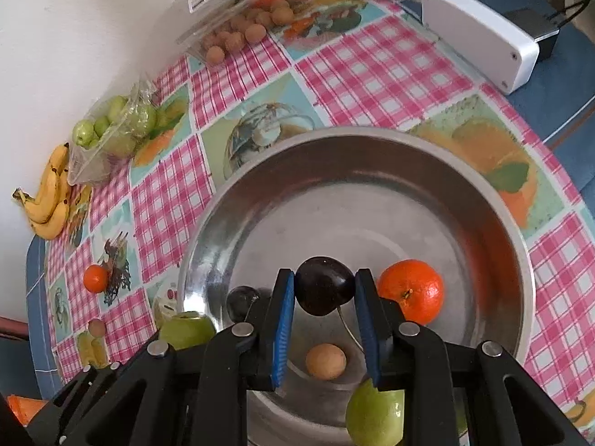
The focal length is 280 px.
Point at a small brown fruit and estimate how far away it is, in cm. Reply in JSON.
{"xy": [325, 361], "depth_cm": 14.8}
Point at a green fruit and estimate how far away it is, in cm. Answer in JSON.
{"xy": [375, 418], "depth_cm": 11.6}
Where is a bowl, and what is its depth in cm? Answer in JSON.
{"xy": [355, 147], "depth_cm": 18.0}
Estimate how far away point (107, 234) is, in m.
0.290
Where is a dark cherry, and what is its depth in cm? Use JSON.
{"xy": [324, 291], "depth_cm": 11.4}
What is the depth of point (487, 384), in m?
0.051
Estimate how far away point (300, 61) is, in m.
0.252
